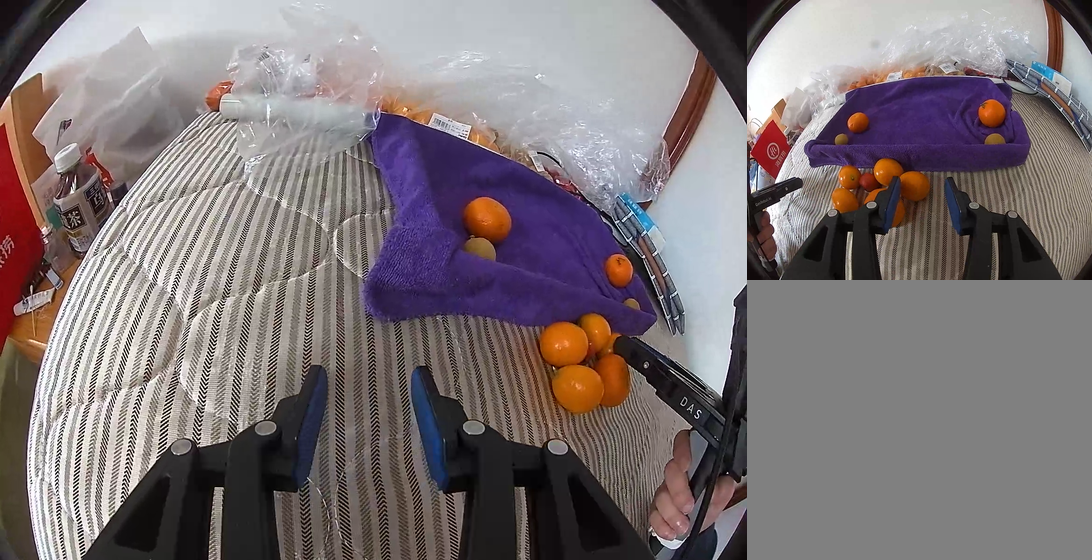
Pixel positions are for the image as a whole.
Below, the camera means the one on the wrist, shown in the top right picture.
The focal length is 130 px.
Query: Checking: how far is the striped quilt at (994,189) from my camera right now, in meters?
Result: About 0.129 meters from the camera.
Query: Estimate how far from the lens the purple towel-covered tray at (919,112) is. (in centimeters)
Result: Close to 23.5 centimeters.
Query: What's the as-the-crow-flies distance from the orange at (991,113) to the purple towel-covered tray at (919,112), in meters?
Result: About 0.125 meters.
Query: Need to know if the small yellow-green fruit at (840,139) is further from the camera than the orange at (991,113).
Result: Yep.
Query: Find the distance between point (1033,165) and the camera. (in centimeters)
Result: The camera is 13.4 centimeters from point (1033,165).
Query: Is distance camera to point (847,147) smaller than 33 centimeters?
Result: Yep.
